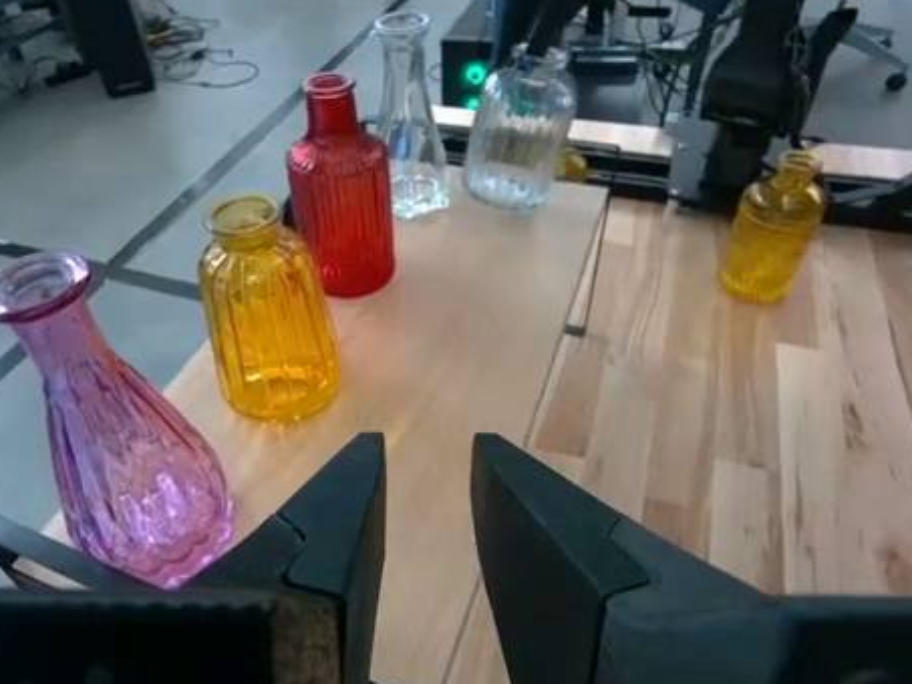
Would a coin placed midway between the red vase located at [339, 161] and the pink vase located at [145, 503] be on the right of the pink vase located at [145, 503] in the photo? Yes
If the pink vase located at [145, 503] gets towed away from the middle of the image, which side goes first, right or left? Left
